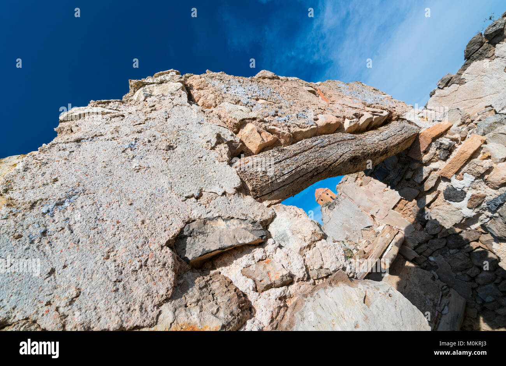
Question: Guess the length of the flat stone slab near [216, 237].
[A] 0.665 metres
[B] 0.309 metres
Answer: [B] 0.309 metres

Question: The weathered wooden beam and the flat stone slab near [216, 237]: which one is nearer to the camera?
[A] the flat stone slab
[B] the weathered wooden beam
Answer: [A] the flat stone slab

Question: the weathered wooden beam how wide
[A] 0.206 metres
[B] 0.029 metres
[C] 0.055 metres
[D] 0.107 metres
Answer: [A] 0.206 metres

